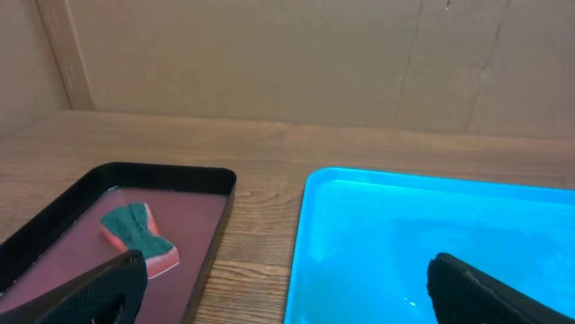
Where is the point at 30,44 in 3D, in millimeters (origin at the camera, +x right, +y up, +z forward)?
(-531, 244, 596)

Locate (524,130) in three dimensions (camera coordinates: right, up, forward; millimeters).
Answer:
(493, 69, 602)

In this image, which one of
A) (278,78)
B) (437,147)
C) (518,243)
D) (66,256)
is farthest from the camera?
(278,78)

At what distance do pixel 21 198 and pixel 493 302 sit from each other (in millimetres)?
512

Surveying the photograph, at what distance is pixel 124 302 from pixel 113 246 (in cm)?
26.8

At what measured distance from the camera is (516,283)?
285mm

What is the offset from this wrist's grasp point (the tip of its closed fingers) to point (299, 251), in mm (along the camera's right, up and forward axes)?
(13, -59, 212)

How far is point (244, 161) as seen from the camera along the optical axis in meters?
0.481

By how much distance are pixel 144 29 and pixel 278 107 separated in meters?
0.312

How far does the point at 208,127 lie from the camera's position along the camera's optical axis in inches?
23.58

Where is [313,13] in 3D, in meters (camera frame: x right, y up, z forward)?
(0.046, 0.276, 0.536)

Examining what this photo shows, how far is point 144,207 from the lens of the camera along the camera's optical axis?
32.7 centimetres

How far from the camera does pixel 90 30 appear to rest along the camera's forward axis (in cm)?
59.4

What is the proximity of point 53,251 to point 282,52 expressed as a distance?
0.476 m

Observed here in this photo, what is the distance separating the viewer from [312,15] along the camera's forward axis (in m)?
0.538

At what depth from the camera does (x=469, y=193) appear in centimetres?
41.2

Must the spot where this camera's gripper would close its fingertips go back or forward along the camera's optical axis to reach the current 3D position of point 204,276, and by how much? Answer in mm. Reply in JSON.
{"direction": "forward", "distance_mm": 171}

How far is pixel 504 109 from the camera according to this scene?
58.7 centimetres

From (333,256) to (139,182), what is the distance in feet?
0.885

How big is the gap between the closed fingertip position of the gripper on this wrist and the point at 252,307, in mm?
191

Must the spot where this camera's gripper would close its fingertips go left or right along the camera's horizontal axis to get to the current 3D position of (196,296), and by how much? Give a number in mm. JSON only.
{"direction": "left", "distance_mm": 76}

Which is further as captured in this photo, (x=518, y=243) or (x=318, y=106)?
(x=318, y=106)

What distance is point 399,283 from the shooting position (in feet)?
0.930

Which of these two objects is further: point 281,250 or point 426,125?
point 426,125

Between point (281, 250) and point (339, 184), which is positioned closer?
point (281, 250)

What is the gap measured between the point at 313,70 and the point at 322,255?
15.60 inches

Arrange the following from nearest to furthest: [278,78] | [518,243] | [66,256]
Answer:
1. [66,256]
2. [518,243]
3. [278,78]
